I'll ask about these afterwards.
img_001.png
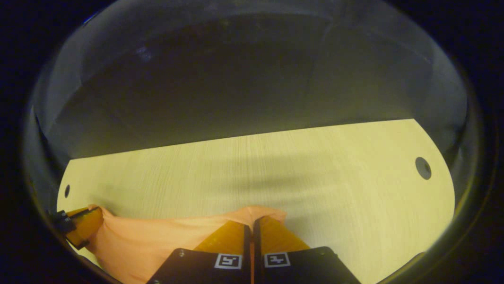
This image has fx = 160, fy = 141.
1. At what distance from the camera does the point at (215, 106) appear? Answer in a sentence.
It's roughly 25.3 centimeters from the lens.
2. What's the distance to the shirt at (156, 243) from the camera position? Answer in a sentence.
The depth is 13.7 centimeters.
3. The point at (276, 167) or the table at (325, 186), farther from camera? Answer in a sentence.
That would be the point at (276, 167).
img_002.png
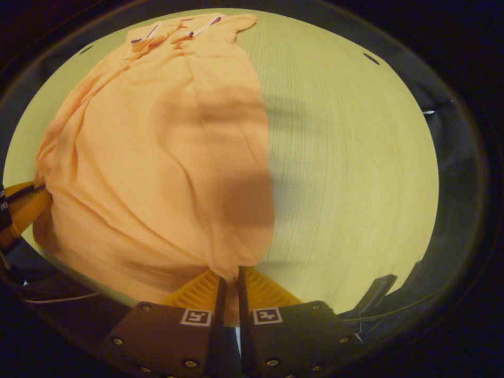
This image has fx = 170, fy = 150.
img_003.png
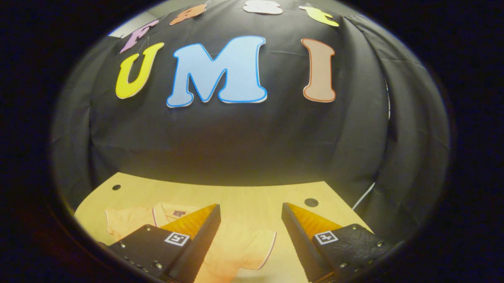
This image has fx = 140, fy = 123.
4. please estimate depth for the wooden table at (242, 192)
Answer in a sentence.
It's about 49.7 centimeters away.
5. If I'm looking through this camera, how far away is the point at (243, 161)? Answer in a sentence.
The depth is 50.7 centimeters.
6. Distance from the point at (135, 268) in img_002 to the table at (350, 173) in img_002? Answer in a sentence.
I'd say 22.4 centimeters.
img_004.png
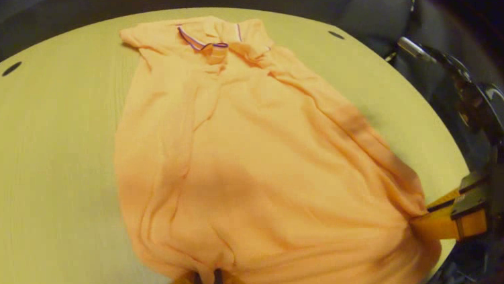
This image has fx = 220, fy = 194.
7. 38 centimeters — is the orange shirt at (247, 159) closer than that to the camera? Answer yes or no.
yes
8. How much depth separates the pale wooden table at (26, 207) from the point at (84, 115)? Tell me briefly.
7.7 centimeters behind.
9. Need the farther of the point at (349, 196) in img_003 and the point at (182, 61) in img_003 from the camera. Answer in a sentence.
That's the point at (349, 196) in img_003.
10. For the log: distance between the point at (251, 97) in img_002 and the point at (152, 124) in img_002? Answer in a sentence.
It comes to 8.9 centimeters.
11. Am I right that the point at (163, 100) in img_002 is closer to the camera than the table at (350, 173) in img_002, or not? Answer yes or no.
yes
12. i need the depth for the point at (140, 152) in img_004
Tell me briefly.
Estimated at 16.5 centimeters.
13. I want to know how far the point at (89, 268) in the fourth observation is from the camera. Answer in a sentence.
It's about 9.7 centimeters away.
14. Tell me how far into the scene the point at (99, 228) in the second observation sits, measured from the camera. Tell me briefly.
Estimated at 10.2 centimeters.
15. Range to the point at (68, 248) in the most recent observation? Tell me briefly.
10.0 centimeters.
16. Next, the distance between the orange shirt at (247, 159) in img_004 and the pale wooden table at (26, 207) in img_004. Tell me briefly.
About 21.9 centimeters.
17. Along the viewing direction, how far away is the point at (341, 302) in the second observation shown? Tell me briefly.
Roughly 14.2 centimeters from the viewpoint.
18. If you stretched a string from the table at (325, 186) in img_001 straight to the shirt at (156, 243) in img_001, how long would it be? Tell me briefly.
Around 27.6 centimeters.
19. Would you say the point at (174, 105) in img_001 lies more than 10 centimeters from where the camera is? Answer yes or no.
yes
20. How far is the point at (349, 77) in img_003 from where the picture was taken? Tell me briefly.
Approximately 41.5 centimeters.
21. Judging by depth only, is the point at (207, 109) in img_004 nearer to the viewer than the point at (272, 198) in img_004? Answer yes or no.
no
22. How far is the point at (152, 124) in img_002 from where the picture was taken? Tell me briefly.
Estimated at 11.3 centimeters.
